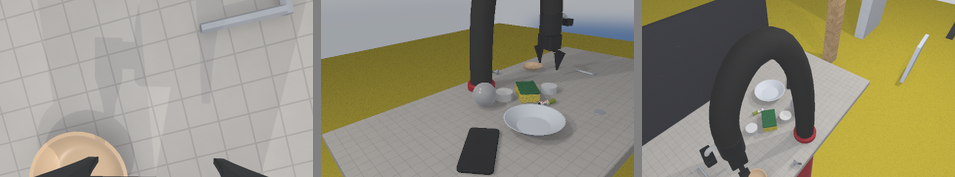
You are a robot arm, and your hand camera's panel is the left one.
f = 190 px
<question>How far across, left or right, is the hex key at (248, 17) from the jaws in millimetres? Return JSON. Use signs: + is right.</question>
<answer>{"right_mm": 73}</answer>
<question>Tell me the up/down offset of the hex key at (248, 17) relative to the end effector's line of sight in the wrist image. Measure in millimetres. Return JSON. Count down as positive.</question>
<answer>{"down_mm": -106}</answer>
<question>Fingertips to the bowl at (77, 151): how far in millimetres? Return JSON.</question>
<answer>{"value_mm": 71}</answer>
